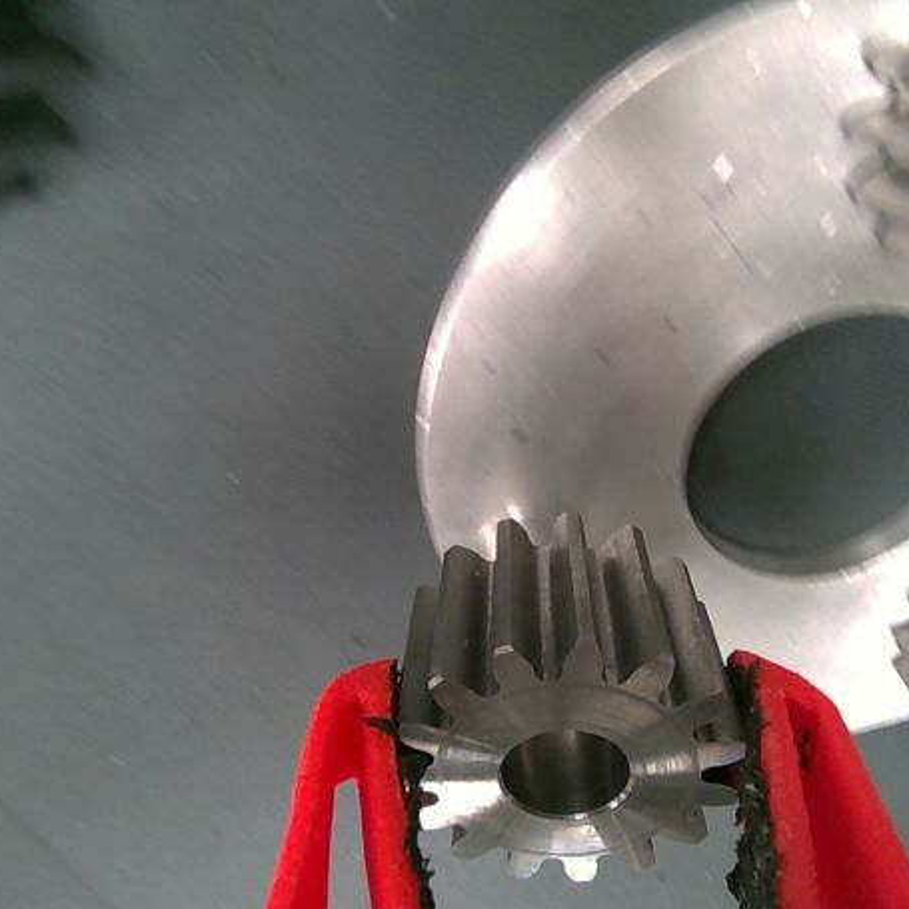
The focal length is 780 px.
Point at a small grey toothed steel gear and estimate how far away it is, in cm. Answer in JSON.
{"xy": [566, 700], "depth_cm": 8.2}
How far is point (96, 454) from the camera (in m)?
0.13
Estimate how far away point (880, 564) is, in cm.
14.1
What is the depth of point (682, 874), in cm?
20.2
